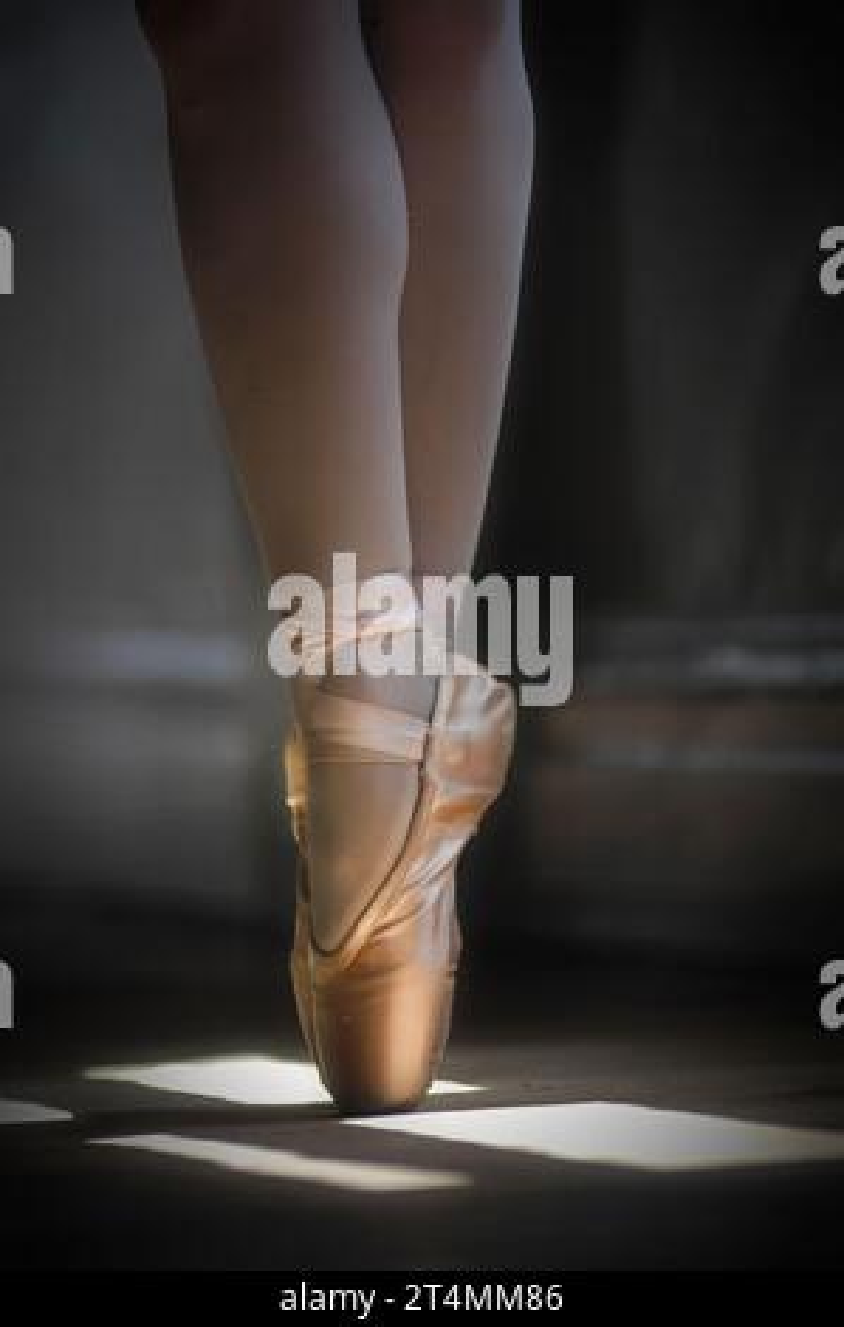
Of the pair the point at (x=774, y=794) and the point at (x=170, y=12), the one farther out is the point at (x=774, y=794).
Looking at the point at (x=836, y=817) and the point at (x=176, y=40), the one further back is the point at (x=836, y=817).
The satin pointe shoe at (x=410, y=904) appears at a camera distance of one hundred fifty-eight centimetres.
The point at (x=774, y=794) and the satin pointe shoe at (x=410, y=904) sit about seventy-one centimetres from each other.
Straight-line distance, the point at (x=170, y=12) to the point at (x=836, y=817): eighty-six centimetres.
